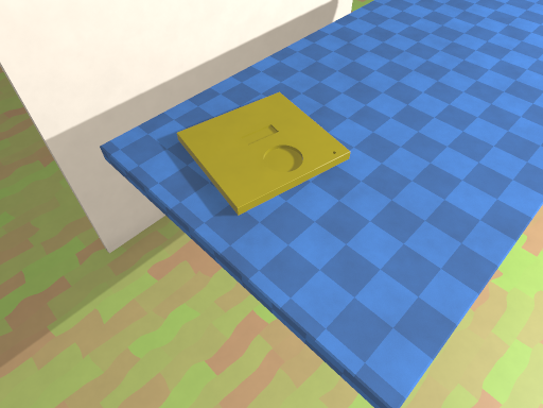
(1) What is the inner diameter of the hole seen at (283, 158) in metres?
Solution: 0.055
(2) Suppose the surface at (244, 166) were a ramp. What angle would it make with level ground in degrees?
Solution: 0
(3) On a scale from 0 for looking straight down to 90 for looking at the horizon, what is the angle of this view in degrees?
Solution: 40
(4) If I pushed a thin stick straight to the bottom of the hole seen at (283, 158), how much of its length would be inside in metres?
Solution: 0.006
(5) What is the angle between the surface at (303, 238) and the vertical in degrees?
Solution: 90
